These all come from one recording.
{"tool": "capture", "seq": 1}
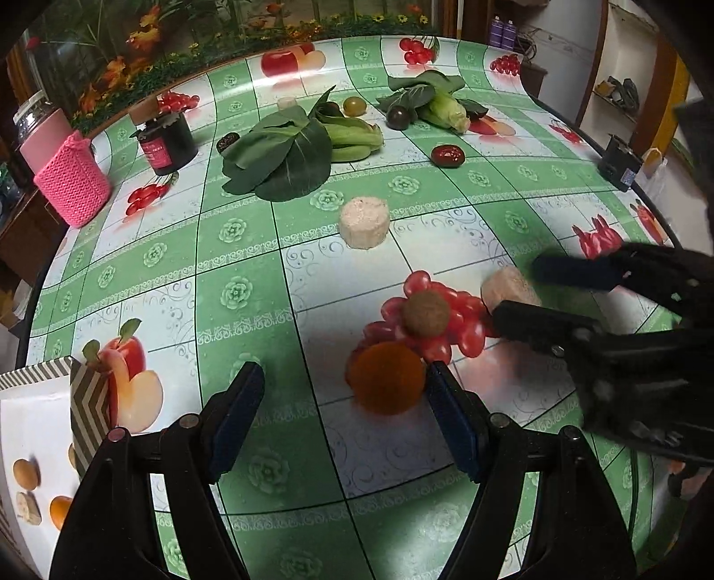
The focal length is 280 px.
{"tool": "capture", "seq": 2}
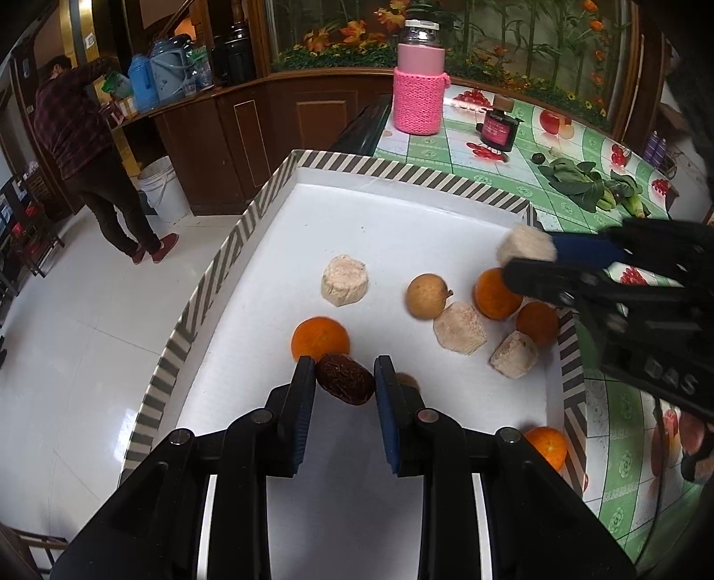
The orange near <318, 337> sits 13.3 centimetres from the camera.
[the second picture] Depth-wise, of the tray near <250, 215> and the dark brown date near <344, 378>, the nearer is the dark brown date.
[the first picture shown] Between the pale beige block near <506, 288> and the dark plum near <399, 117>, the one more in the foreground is the pale beige block.
